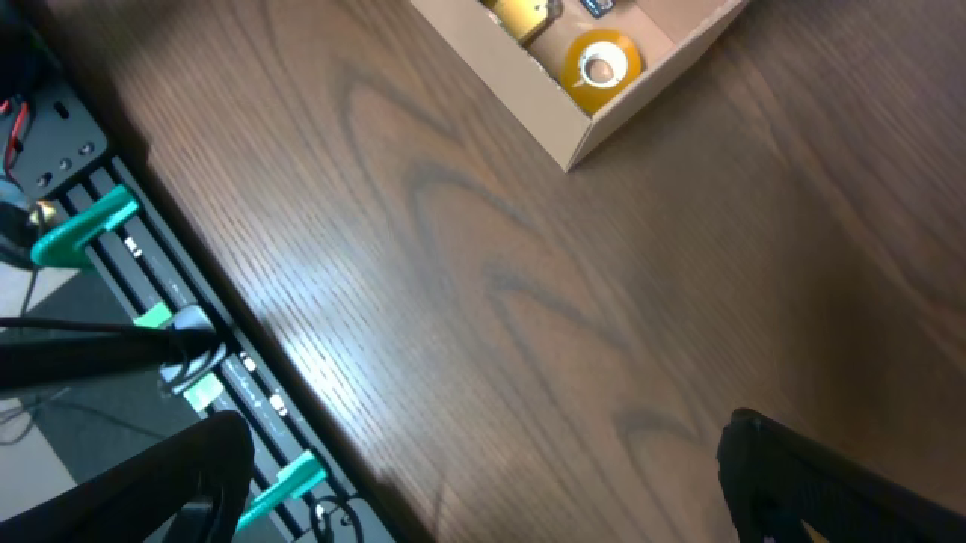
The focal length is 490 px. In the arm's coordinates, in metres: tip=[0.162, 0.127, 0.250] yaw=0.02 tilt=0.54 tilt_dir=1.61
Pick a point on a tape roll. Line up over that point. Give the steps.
Tape roll: pixel (601, 65)
Going straight down, the gripper lands at: (484, 356)
Error right in the image ~ 0.084 m
Error up in the image ~ 0.212 m
Image right, in the arm's axes = (cos(yaw), sin(yaw)) = (cos(0.02), sin(0.02)) = (1.000, 0.020)
Image up, in the arm's axes = (-sin(yaw), cos(yaw)) = (-0.020, 1.000)
Move = error right * image right + error up * image up = 0.084 * (1.000, 0.020) + 0.212 * (-0.020, 1.000) = (0.080, 0.214) m
Target = tip + move = (0.162, 0.127) + (0.080, 0.214) = (0.242, 0.341) m
Length of the move = sqrt(0.080**2 + 0.214**2) = 0.228 m
Lined up before moving (within 0.02 m)? 0.228 >= 0.02, so no
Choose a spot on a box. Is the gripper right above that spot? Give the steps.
Box: pixel (672, 27)
Going straight down, the gripper lands at: (484, 356)
Error right in the image ~ 0.141 m
Error up in the image ~ 0.248 m
Image right, in the arm's axes = (cos(yaw), sin(yaw)) = (cos(0.02), sin(0.02)) = (1.000, 0.020)
Image up, in the arm's axes = (-sin(yaw), cos(yaw)) = (-0.020, 1.000)
Move = error right * image right + error up * image up = 0.141 * (1.000, 0.020) + 0.248 * (-0.020, 1.000) = (0.136, 0.251) m
Target = tip + move = (0.162, 0.127) + (0.136, 0.251) = (0.298, 0.378) m
Length of the move = sqrt(0.136**2 + 0.251**2) = 0.285 m
Lined up (within 0.02 m)? 0.285 >= 0.02, so no
